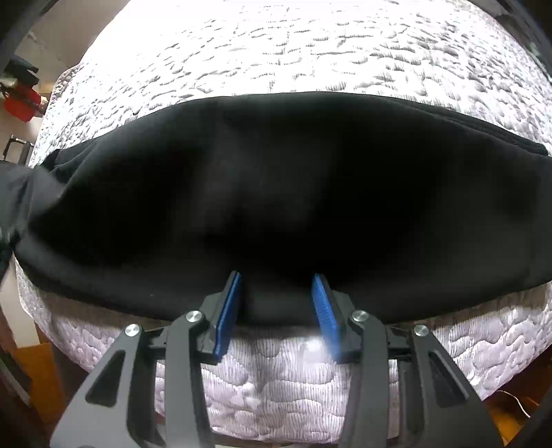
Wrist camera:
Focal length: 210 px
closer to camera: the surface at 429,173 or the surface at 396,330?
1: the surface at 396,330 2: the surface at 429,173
1
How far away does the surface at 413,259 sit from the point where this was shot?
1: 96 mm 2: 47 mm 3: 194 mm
1
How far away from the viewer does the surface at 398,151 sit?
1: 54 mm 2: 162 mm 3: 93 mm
3
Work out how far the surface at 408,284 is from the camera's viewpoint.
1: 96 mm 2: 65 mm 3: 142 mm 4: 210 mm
1
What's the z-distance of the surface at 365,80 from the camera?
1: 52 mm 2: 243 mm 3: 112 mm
3
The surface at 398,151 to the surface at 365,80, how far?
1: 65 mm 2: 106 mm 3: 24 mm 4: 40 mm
1
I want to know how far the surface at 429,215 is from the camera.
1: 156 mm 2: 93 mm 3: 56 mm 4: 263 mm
2
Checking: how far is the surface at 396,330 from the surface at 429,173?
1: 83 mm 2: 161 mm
1
